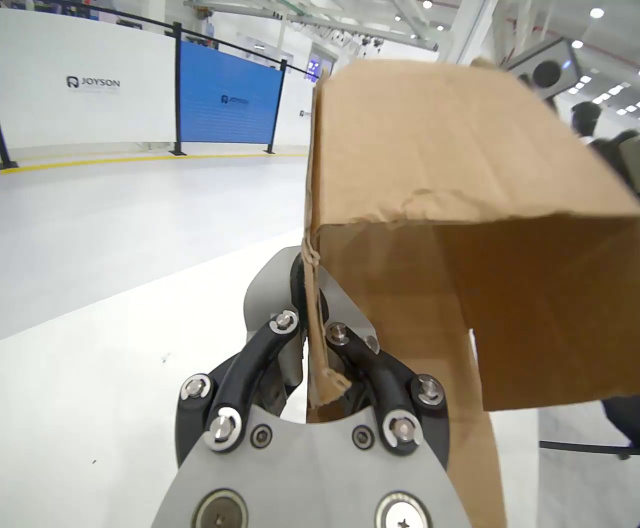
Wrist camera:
The image puts the surface at x=187, y=428 at a depth of 0.06 m.
The surface at x=164, y=27 has a depth from the camera of 1.96 m.
Measured from the camera, the surface at x=132, y=341 is 0.29 m away.
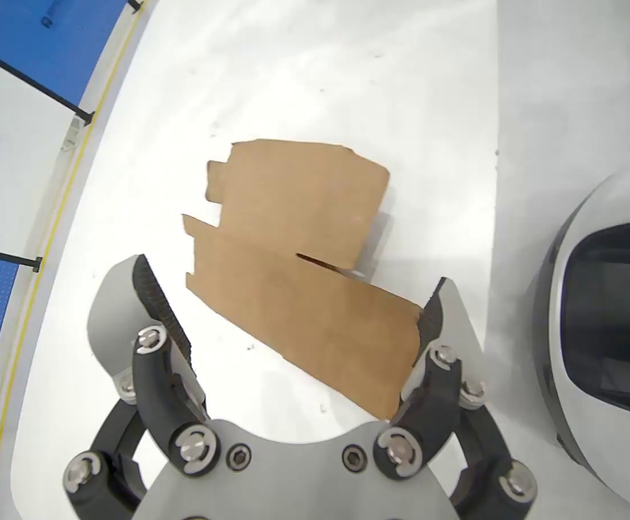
The image puts the surface at x=496, y=312 at a depth of 0.16 m.
The surface at x=20, y=11 has a depth from the camera of 1.77 m.
Measured from the camera, the surface at x=24, y=311 is 1.84 m away.
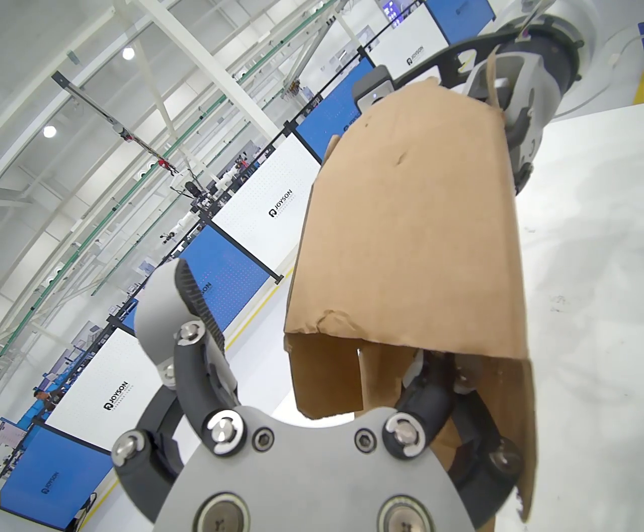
The image puts the surface at x=296, y=167 at a depth of 2.83 m.
The surface at x=534, y=265 has a depth from the camera of 0.32 m.
Measured from the camera, the surface at x=64, y=323 is 4.02 m away.
